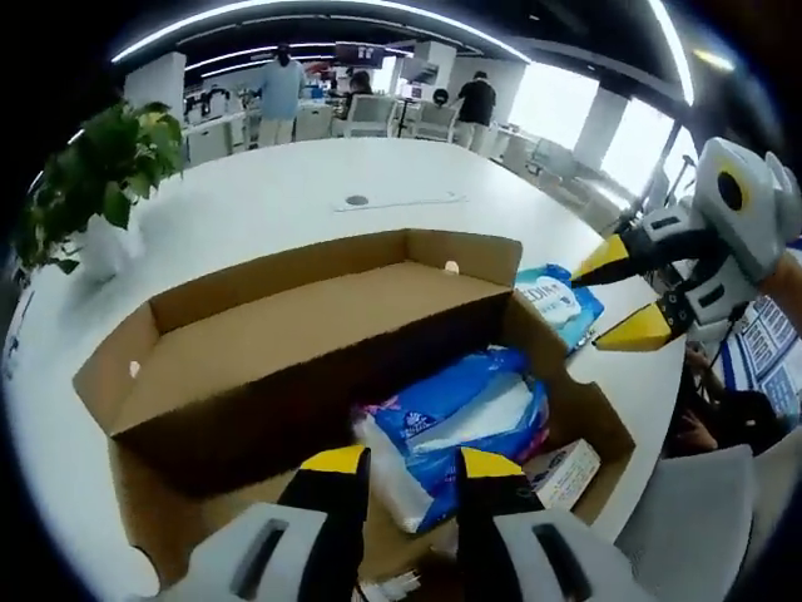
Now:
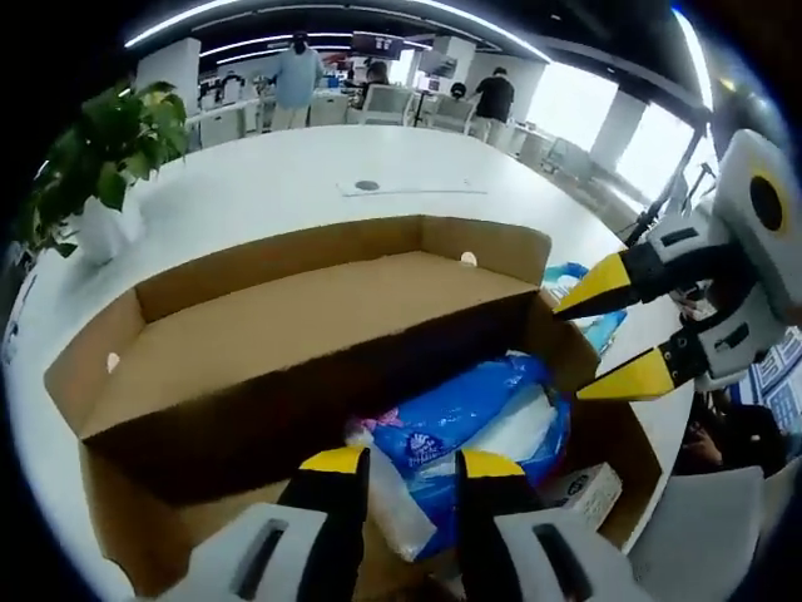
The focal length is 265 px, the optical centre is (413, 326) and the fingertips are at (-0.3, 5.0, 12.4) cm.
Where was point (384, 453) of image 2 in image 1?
[384, 430]
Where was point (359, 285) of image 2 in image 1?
[357, 294]
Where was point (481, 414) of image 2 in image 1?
[467, 394]
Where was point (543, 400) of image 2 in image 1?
[522, 386]
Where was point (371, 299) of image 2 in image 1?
[369, 305]
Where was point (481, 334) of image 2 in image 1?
[465, 330]
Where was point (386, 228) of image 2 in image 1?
[376, 243]
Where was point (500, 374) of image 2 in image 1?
[483, 364]
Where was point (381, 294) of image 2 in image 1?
[377, 300]
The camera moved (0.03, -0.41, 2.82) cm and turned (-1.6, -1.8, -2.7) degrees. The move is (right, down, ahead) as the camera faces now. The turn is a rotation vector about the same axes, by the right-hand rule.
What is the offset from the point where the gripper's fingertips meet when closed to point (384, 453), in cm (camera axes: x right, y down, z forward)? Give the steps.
Match in image 1: (384, 430)
Lens distortion: too large to triangulate
Depth: about 11.8 cm
Right of the camera: about -1.4 cm
Down from the camera: about 6.2 cm
From the fingertips = (right, down, depth) - fingertips = (-1.4, 6.2, 11.8) - (-0.3, 5.0, 12.4) = (-1.1, 1.2, -0.6) cm
Between the fingers? maybe
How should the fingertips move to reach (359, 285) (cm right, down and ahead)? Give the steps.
Match in image 1: (357, 294)
Lens distortion: small
Corrected for the turn = (357, 294) rotated by (1.6, 1.8, 2.7) degrees = (367, 284)
Shift in x = 367 - 359 = 8 px, too small to triangulate
Depth: about 17.4 cm
Right of the camera: about -3.7 cm
Down from the camera: about -2.8 cm
From the fingertips = (right, down, depth) - fingertips = (-3.7, -2.8, 17.4) - (-0.3, 5.0, 12.4) = (-3.4, -7.8, 5.0) cm
Between the fingers? no
